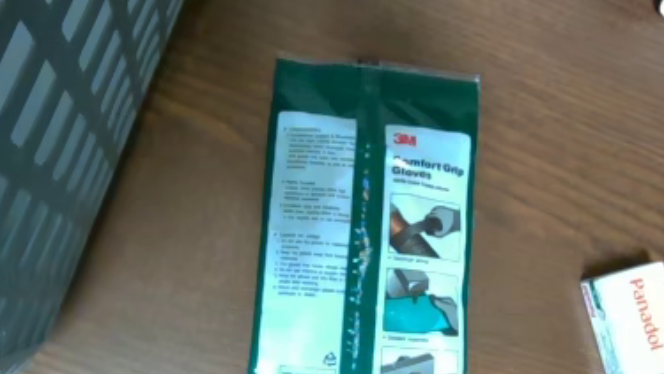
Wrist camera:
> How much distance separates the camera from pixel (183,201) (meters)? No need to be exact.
Around 0.36 m.
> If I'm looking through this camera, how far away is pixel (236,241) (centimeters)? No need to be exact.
That's 36 cm.
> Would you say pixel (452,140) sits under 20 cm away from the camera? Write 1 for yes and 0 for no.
0
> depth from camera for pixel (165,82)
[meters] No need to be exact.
It's roughly 0.38 m from the lens.
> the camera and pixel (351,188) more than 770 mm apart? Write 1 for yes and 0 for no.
0
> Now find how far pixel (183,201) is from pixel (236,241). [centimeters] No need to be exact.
Roughly 4 cm in a straight line.
